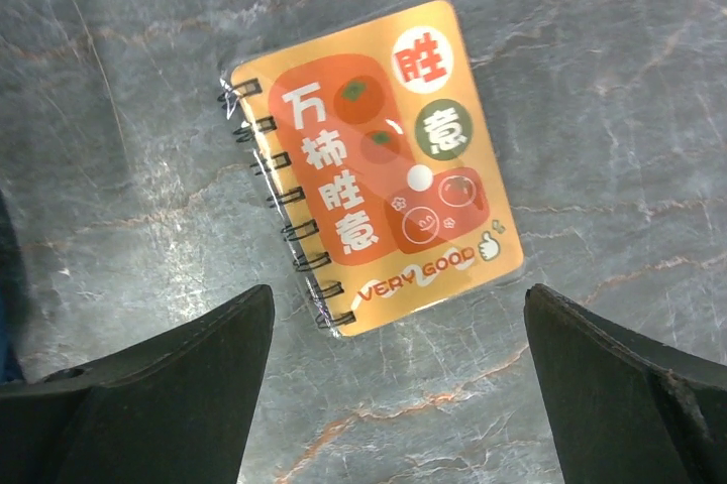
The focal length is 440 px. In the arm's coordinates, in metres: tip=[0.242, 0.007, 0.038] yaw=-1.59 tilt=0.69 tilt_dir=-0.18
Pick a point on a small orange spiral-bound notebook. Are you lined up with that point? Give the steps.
Small orange spiral-bound notebook: at (356, 101)
Going straight down, the gripper lands at: (393, 278)
Offset right in the image: about -0.012 m
Offset up in the image: about 0.065 m
Image right, in the arm's axes = (cos(yaw), sin(yaw)) = (cos(-1.59), sin(-1.59)) = (-0.019, -1.000)
Image up, in the arm's axes = (-sin(yaw), cos(yaw)) = (1.000, -0.019)
Move = offset right * image right + offset up * image up = -0.012 * (-0.019, -1.000) + 0.065 * (1.000, -0.019) = (0.065, 0.011) m
Goal = tip + move = (0.242, 0.007) + (0.065, 0.011) = (0.307, 0.018) m
Distance to move = sqrt(0.065^2 + 0.011^2) = 0.066 m
Lined up (within 0.02 m)? 0.066 >= 0.02, so no
